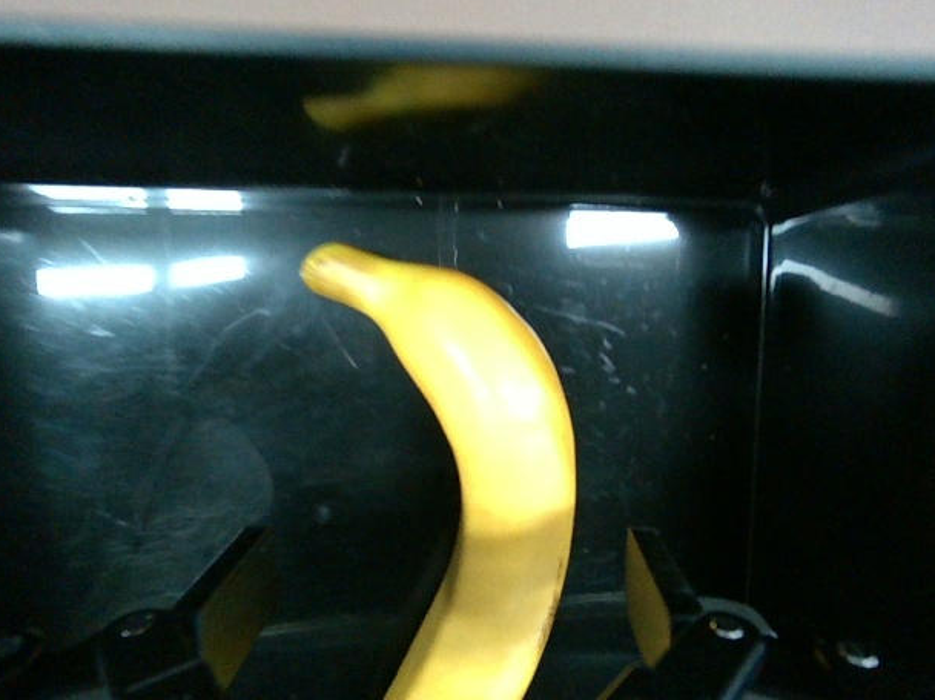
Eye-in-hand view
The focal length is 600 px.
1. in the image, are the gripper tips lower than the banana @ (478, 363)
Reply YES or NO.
YES
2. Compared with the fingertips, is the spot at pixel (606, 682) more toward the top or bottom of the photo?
bottom
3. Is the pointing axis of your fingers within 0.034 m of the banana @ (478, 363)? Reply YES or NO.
NO
